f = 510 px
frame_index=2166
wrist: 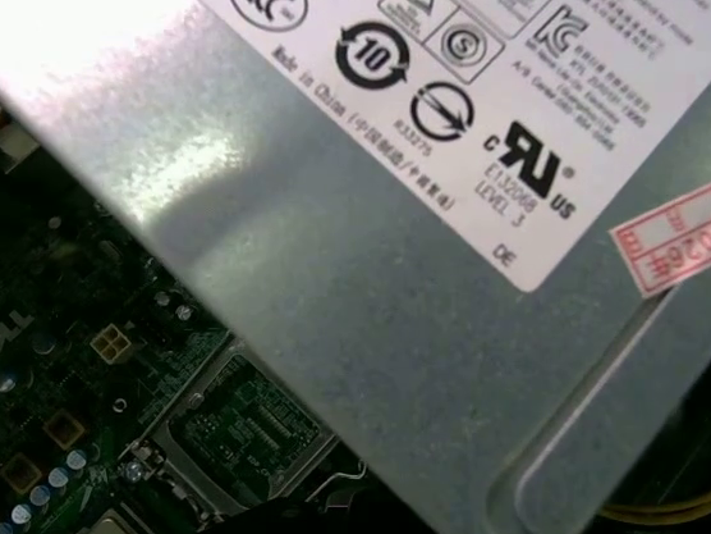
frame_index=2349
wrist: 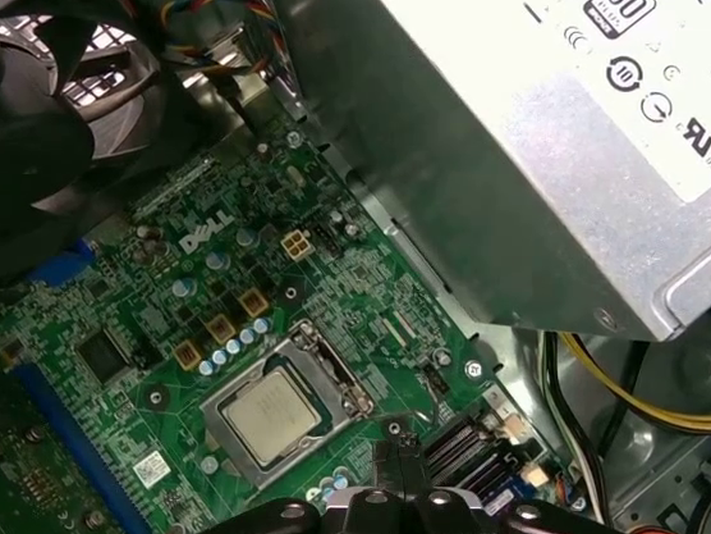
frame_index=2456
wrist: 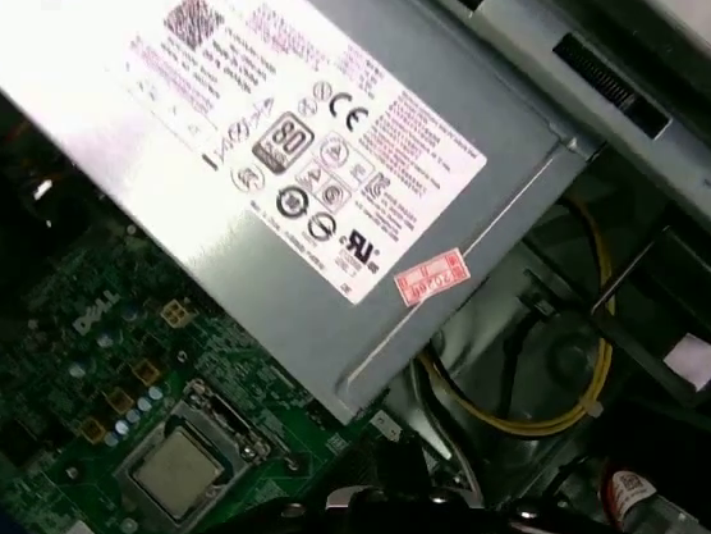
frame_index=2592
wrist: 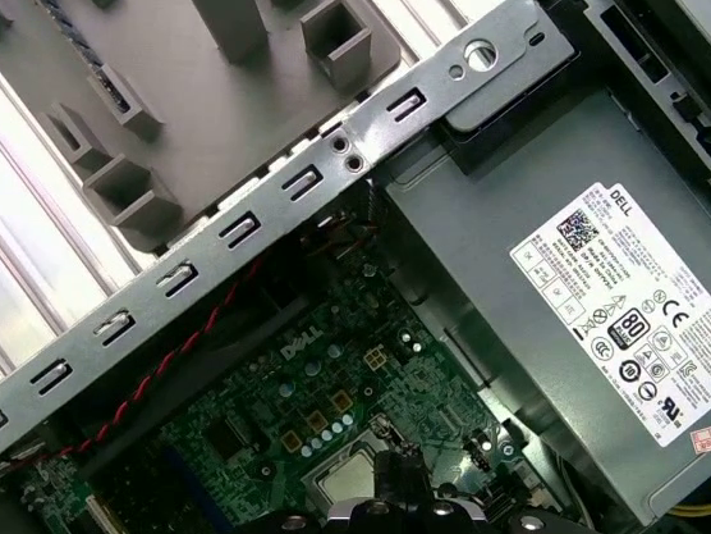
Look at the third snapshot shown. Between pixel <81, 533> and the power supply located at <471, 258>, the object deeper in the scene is pixel <81, 533>.
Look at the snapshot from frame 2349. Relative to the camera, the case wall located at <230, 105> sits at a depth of 20.3 cm.
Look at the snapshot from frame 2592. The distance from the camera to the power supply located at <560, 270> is 15.6 cm.
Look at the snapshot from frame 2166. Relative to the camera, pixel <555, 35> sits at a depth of 4.8 cm.
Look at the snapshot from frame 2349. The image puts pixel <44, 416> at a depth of 21.2 cm.
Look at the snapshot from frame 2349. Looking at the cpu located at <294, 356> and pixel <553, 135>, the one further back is the cpu located at <294, 356>.
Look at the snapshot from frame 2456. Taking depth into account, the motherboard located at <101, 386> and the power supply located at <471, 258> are 21.1 cm apart.
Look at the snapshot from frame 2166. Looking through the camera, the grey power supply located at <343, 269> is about 4.3 cm away.
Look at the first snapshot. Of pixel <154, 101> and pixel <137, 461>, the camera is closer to pixel <154, 101>.
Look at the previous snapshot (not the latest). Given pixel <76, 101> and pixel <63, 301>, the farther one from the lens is pixel <63, 301>.
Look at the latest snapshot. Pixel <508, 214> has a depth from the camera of 15.7 cm.
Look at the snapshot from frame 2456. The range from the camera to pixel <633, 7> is 9.5 cm.
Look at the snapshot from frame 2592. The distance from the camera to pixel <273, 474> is 29.3 cm.
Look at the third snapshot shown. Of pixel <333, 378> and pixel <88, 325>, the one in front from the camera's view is pixel <333, 378>.
